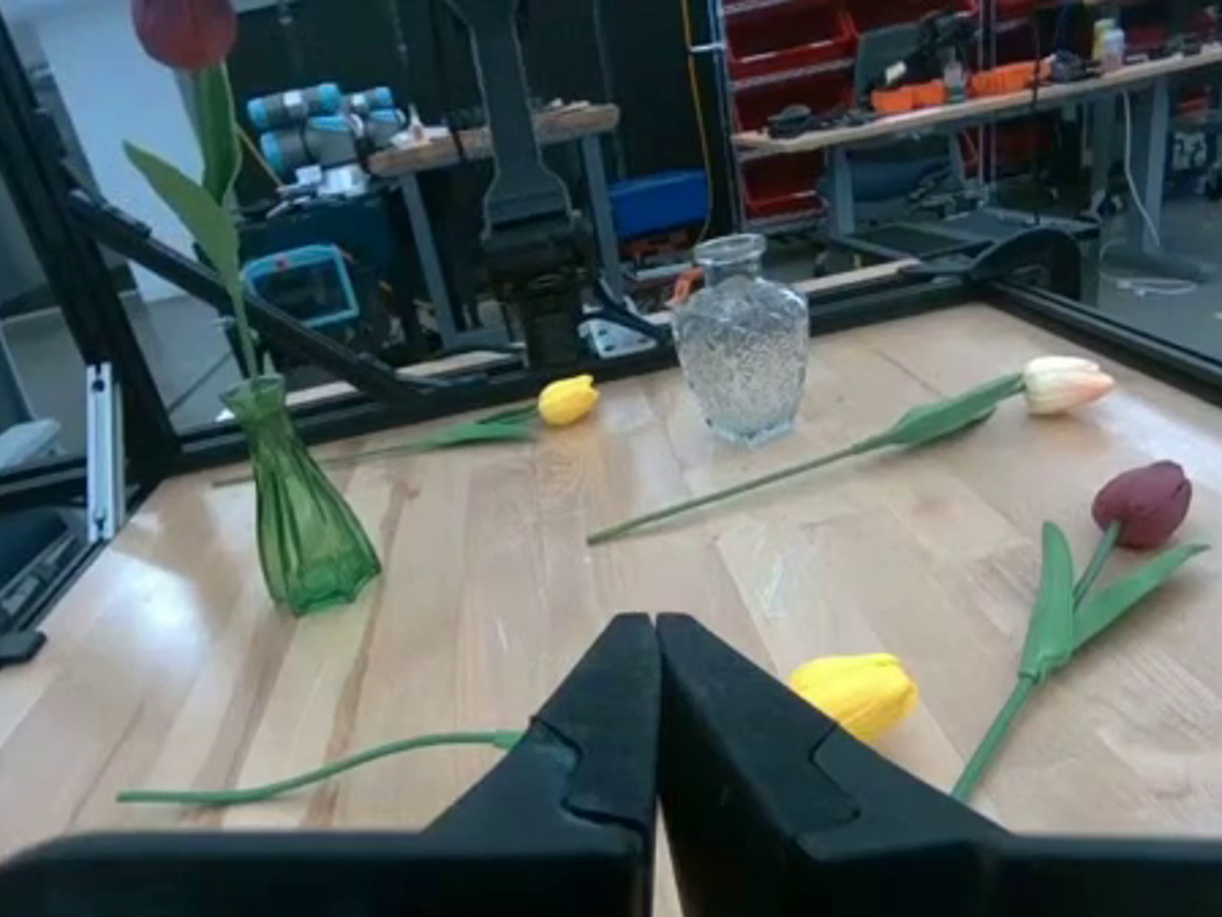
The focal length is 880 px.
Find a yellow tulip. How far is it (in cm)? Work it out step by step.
Position in the image: (858, 689)
Edges: (824, 659), (902, 718)
Size in pixels = √((902 - 824)² + (718 - 659)²) = 98 px
Actual size ≈ 3.2 cm
Distance from the camera = focal length × actual size / size in pixels = 880 × 3.2 / 98 = 28.7 cm
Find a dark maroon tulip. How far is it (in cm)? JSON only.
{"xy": [1144, 499], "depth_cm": 38.6}
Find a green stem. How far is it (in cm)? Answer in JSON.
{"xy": [219, 798], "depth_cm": 36.7}
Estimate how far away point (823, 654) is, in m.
0.38
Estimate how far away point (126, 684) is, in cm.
46.7
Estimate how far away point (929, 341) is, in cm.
69.4
